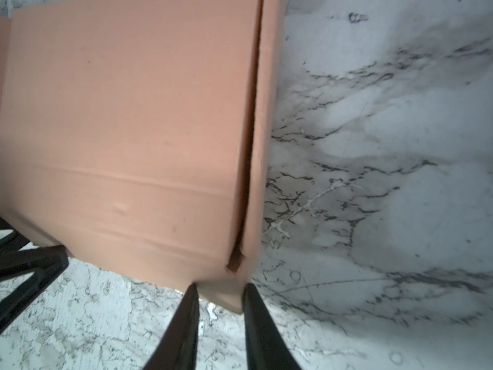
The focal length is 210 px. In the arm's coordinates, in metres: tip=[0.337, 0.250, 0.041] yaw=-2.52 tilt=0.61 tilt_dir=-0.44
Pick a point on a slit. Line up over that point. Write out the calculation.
Slit: pixel (236, 257)
Going straight down, the gripper lands at: (220, 295)
Error right in the image ~ 0.011 m
Error up in the image ~ 0.020 m
Image right, in the arm's axes = (cos(yaw), sin(yaw)) = (cos(-2.52), sin(-2.52)) = (-0.813, -0.582)
Image up, in the arm's axes = (-sin(yaw), cos(yaw)) = (0.582, -0.813)
Move = error right * image right + error up * image up = 0.011 * (-0.813, -0.582) + 0.020 * (0.582, -0.813) = (0.003, -0.023) m
Target = tip + move = (0.337, 0.250) + (0.003, -0.023) = (0.340, 0.227) m
Distance to move = sqrt(0.003**2 + (-0.023)**2) = 0.023 m
Already lined up (within 0.02 m)? 0.023 >= 0.02, so no
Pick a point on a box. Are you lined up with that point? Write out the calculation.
Box: pixel (134, 89)
Going straight down, the gripper lands at: (220, 295)
Error right in the image ~ -0.032 m
Error up in the image ~ 0.086 m
Image right, in the arm's axes = (cos(yaw), sin(yaw)) = (cos(-2.52), sin(-2.52)) = (-0.813, -0.582)
Image up, in the arm's axes = (-sin(yaw), cos(yaw)) = (0.582, -0.813)
Move = error right * image right + error up * image up = -0.032 * (-0.813, -0.582) + 0.086 * (0.582, -0.813) = (0.076, -0.051) m
Target = tip + move = (0.337, 0.250) + (0.076, -0.051) = (0.413, 0.199) m
Distance to move = sqrt(0.076**2 + (-0.051)**2) = 0.092 m
Lined up (within 0.02 m)? 0.092 >= 0.02, so no
